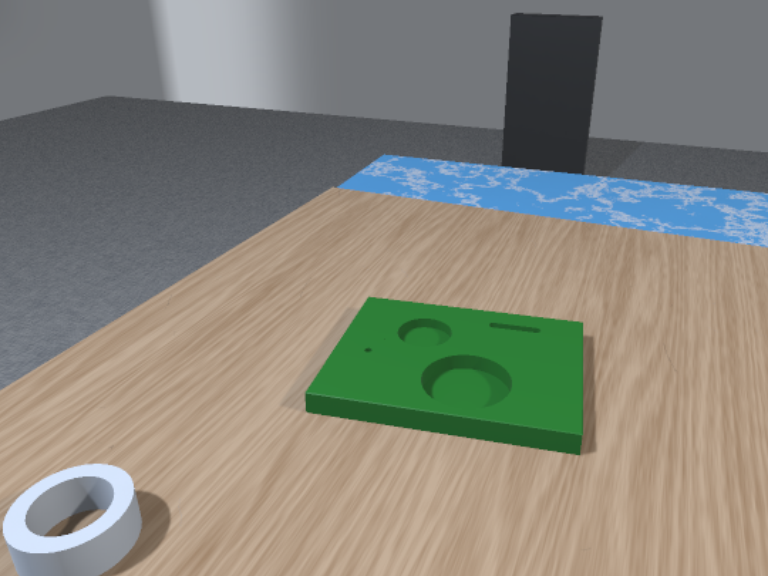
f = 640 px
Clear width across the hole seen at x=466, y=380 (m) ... 0.050
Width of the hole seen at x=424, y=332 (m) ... 0.034
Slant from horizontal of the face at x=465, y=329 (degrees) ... 0
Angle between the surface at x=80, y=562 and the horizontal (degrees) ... 90
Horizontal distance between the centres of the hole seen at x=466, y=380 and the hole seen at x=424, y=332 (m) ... 0.055
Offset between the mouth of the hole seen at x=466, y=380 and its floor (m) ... 0.010
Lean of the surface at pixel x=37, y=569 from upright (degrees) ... 0
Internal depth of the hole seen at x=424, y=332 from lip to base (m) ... 0.007
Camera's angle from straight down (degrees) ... 63
